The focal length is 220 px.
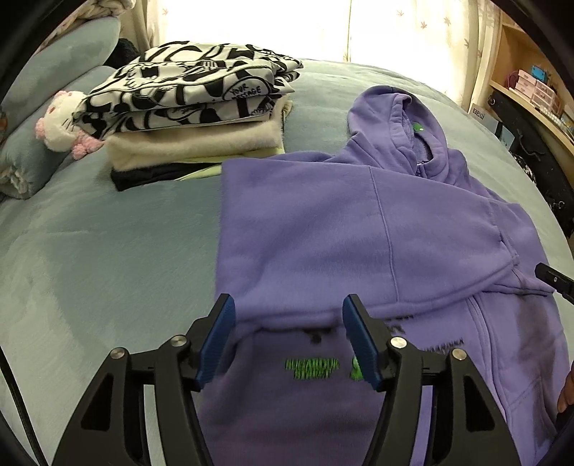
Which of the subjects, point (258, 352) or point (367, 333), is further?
point (258, 352)

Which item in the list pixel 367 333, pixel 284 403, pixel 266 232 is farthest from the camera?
pixel 266 232

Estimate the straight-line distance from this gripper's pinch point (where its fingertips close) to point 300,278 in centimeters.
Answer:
3.5

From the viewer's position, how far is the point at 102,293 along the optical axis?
153 mm

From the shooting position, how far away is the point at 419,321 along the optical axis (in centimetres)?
14.4

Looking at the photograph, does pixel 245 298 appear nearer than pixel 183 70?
Yes

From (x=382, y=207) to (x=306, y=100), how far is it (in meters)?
0.358

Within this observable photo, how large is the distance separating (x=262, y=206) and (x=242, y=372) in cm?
13.5

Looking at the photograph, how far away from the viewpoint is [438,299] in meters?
0.153

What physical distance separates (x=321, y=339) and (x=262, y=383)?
4.9 cm

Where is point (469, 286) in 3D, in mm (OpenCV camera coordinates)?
(174, 41, 151)

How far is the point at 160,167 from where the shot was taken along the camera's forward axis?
25.7 centimetres

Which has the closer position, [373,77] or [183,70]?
[183,70]

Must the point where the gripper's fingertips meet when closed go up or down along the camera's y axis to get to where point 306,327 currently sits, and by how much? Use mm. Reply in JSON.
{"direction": "down", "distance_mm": 23}

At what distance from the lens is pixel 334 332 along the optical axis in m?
0.139

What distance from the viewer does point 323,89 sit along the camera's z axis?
45.7cm

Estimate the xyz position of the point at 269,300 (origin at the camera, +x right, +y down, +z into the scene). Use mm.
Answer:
(-11, 40, 149)

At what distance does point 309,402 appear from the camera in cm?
11.1

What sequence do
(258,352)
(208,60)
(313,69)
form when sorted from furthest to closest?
(313,69), (208,60), (258,352)

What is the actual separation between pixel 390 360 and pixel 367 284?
9.6 cm

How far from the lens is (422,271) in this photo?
162 mm

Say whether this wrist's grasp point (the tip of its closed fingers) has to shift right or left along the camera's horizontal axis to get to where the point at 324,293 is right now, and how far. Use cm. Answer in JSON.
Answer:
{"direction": "right", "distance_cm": 2.9}

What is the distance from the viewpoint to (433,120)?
322 mm

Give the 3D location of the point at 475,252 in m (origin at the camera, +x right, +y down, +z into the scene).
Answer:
(0.207, 0.011, 0.174)

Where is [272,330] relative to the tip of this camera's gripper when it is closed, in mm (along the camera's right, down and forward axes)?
(-8, 24, 9)

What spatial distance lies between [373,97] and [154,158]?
16.58 inches

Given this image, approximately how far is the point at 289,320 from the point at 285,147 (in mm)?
252
